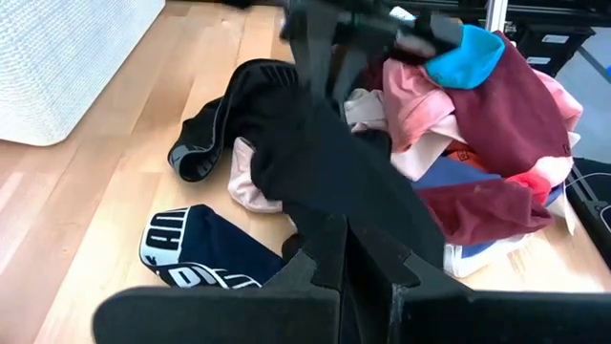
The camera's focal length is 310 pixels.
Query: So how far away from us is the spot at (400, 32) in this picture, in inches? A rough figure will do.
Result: 9 in.
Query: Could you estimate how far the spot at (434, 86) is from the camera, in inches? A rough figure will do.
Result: 11 in.
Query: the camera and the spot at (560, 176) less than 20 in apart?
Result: Yep.
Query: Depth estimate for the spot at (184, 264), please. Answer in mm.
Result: 220 mm.
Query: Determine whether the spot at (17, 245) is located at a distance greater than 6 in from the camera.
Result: Yep.
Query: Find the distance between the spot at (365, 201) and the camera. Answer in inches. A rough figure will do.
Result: 8 in.
